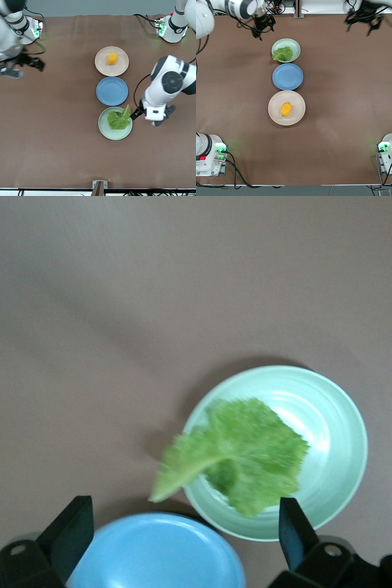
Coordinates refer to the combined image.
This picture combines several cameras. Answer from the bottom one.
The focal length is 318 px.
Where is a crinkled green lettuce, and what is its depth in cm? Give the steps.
Pixel: (242, 453)
Edges: (172, 444), (301, 467)
Span in the image = sqrt((301 - 172)**2 + (467 - 444)**2) = 131 px
Actual span ~ 14.4 cm
Depth = focal length * actual span / span in the image = 318 * 14.4 / 131 = 35.0 cm
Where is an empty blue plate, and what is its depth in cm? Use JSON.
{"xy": [156, 556], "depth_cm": 37.6}
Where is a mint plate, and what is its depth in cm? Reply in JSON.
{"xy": [334, 433], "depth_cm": 34.7}
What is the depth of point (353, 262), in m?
0.32
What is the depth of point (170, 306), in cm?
32.0
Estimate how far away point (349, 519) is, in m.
0.39
